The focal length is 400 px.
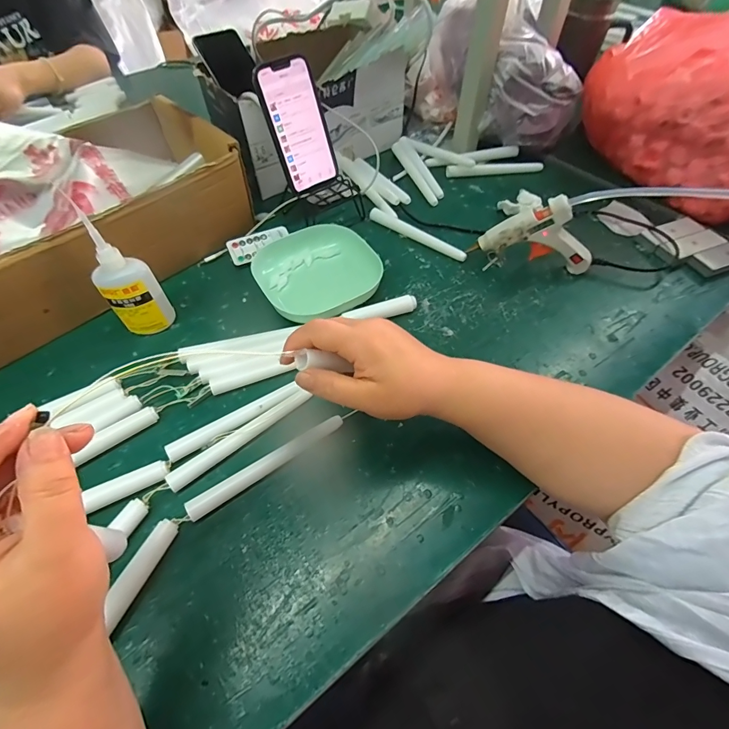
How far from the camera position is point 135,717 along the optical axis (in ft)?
0.705

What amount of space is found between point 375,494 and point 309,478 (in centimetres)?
6.1

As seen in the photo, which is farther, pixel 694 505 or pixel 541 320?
pixel 541 320

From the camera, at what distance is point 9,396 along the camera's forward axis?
411 mm

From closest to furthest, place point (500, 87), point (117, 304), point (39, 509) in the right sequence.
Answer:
1. point (39, 509)
2. point (117, 304)
3. point (500, 87)

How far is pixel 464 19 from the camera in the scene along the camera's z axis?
23.15 inches

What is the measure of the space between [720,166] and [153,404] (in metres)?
0.746

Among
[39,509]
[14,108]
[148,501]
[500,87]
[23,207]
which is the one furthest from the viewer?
[14,108]

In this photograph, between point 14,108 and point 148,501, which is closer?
point 148,501

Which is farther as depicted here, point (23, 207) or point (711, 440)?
point (23, 207)

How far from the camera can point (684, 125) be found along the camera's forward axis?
1.700ft

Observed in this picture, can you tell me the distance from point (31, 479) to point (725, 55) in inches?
32.35

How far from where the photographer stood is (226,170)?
0.481 m

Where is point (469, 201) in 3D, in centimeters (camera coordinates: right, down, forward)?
(15.8, -24.8, 59.6)

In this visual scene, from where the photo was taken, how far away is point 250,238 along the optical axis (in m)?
0.525

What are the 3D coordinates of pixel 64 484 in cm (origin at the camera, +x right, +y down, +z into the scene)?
(-13.6, 5.4, 17.6)

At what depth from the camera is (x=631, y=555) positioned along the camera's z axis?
29.0cm

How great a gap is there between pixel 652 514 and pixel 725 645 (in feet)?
0.304

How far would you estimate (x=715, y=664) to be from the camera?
0.197 meters

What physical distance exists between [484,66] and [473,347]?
1.441 feet

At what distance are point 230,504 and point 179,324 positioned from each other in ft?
0.761

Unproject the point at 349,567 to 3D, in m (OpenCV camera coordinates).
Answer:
(-0.013, 0.161, 0.320)

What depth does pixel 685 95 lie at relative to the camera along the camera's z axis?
0.507 metres
